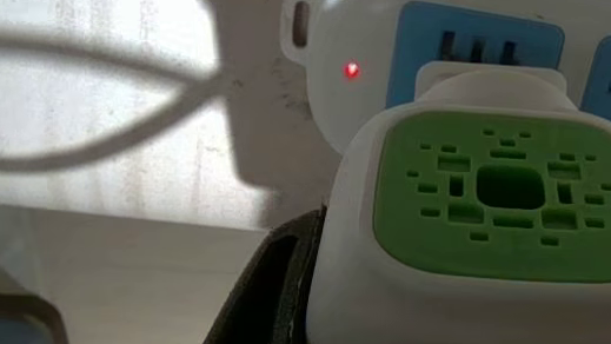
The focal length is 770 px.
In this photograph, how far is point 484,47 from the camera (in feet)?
0.53

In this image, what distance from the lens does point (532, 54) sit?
0.528 feet

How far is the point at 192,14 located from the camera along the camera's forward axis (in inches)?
7.88

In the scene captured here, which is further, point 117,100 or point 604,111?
point 117,100

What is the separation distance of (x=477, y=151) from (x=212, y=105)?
12.4 centimetres

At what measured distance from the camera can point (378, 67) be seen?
0.550ft

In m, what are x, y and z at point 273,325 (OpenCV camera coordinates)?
(-0.004, 0.019, 0.095)

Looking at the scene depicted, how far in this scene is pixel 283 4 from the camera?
0.19 m

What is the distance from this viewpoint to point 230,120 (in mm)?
213

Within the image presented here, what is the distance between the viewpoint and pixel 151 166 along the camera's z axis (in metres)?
0.23

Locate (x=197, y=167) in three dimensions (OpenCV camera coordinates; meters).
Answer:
(-0.029, -0.001, 0.222)

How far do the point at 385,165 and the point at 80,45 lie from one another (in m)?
0.13

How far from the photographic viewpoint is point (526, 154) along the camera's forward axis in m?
0.10

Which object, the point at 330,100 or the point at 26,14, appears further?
the point at 26,14

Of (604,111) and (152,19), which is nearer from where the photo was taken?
(604,111)

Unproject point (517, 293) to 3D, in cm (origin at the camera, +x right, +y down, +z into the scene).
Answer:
(2.3, 1.3, 8.0)

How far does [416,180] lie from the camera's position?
94mm

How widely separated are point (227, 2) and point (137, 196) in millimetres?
66

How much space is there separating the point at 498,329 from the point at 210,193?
156 millimetres
